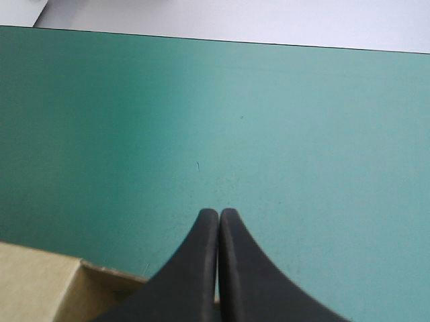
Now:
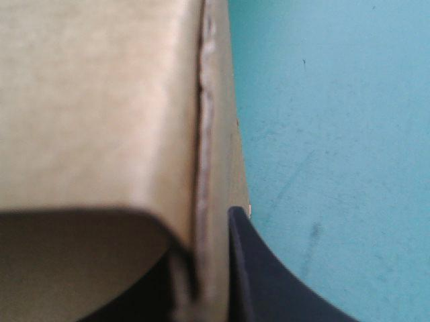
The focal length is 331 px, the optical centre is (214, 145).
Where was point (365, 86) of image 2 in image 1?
[238, 180]
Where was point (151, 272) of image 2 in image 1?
on the gripper
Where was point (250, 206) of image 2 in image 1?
hidden
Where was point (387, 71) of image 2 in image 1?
[251, 168]
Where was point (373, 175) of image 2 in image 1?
hidden
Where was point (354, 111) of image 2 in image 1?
[232, 200]
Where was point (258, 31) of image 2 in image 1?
[164, 142]
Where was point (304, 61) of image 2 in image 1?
[197, 164]
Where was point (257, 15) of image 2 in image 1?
[162, 129]
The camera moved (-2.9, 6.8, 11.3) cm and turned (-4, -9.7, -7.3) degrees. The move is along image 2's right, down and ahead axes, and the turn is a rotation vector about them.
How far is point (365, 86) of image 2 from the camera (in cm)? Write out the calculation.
Match in image 1: (238, 180)
Lens distortion: small
With the camera's turn undone = (238, 180) rotated by (4, 9.7, 7.3) degrees = (292, 164)
Parallax in y = 164 − 86 = 78 px
Pixels from centre = 164 − 145 = 19 px
Depth = (focal length × move down − pixels from centre × move ahead) ÷ parallax = (331 × 6.8 − 19 × 11.3) ÷ 78 = (2250.8 − 214.7) ÷ 78 = 2036.1 ÷ 78 = 26.1 cm
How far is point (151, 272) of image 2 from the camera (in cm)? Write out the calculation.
Match in image 1: it moves with the camera, so can't triangulate
Depth by eye ≈ 7.8 cm
